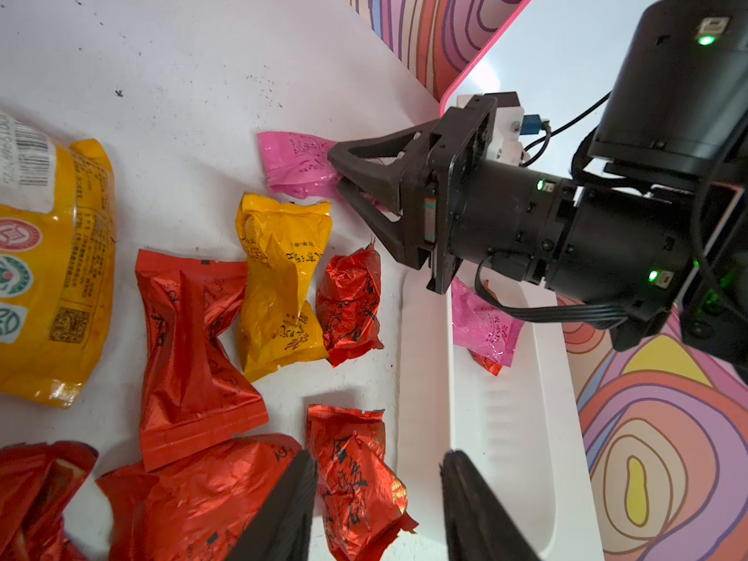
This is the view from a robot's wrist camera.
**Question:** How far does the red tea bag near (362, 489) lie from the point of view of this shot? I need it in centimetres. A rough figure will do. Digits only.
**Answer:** 19

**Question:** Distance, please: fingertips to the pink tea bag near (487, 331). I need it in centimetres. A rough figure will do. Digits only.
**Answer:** 25

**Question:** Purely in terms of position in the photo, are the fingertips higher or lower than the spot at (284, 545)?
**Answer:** higher

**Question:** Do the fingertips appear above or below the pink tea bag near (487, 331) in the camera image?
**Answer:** below

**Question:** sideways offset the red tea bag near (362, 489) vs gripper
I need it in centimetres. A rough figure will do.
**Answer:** left: 1

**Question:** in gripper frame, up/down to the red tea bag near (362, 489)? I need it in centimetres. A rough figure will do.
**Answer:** down: 10

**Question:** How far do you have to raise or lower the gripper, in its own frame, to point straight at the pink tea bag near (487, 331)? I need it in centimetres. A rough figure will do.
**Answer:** down: 10

